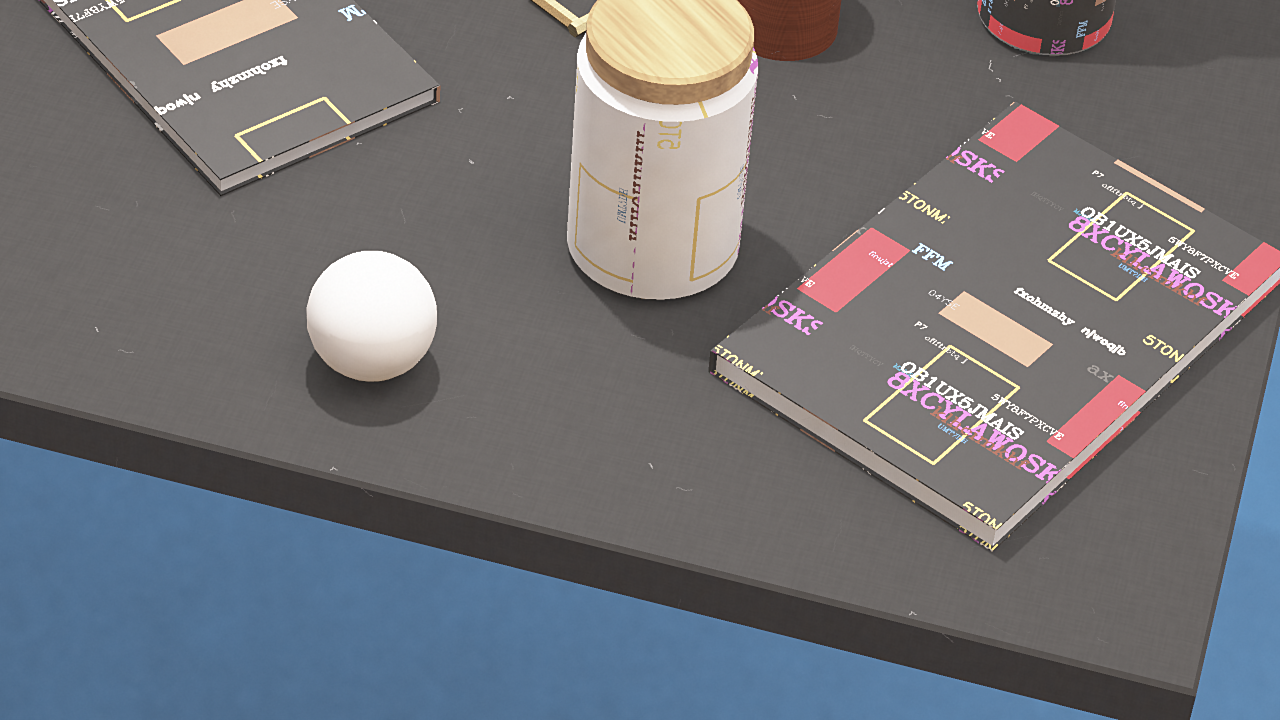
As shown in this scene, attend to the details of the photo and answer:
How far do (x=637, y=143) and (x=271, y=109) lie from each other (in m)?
0.215

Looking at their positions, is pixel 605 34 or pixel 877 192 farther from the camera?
pixel 877 192

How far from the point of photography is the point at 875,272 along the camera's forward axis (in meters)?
1.628

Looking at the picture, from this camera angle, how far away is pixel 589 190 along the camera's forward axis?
1594mm

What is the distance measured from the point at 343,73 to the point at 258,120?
51 millimetres

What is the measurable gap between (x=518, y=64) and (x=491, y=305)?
0.165 metres

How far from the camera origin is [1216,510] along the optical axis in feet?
5.110

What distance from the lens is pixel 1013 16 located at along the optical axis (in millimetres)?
1748

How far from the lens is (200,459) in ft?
5.110

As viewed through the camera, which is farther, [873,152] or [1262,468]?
[1262,468]

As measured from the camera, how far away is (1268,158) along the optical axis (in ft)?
5.641

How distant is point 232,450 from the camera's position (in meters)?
1.550

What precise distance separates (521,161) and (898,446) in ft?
0.817

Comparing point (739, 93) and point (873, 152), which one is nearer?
point (739, 93)

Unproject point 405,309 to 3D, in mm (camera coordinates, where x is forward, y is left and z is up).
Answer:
(1548, 100, 21)

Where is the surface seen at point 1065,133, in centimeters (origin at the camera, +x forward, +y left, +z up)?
(170.2, -19.9, 10.6)

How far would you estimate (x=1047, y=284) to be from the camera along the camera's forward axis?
162.9cm

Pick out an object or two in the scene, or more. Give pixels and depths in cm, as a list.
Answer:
- jar (661,144): 155.4 cm
